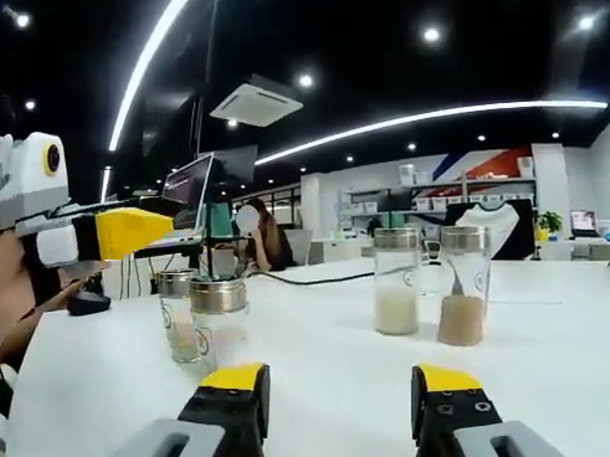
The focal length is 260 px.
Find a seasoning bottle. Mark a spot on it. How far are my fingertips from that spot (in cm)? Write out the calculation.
Where the fingertips would meet: at (362, 356), depth ≈ 12.8 cm
Seasoning bottle: at (396, 252), depth ≈ 28.0 cm
Forward = object depth - fingertip depth = 28.0 - 12.8 = 15.2 cm
Right of the fingertips ≈ 5.0 cm
Down from the fingertips ≈ -5.2 cm
Straight-line distance = √(forward² + right² + down²) = √(15.2² + 5.0² + (-5.2)²) = 16.8 cm
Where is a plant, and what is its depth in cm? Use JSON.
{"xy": [550, 219], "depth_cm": 227.0}
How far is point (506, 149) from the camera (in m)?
4.215
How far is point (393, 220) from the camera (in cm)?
385.9
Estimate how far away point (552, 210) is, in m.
3.494
